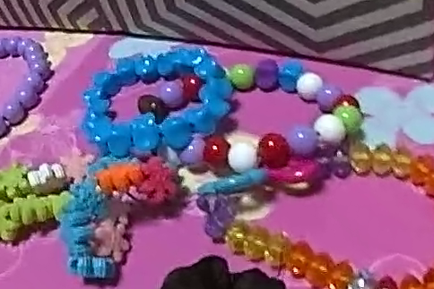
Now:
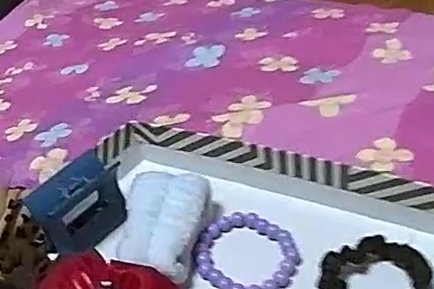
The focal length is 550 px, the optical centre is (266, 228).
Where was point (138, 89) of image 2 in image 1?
out of view
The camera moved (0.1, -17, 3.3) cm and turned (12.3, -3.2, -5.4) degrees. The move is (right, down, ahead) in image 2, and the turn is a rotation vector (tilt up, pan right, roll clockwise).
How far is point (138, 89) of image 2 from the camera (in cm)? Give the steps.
Same point in image 1: out of view, so can't triangulate
Depth ~ 55.1 cm
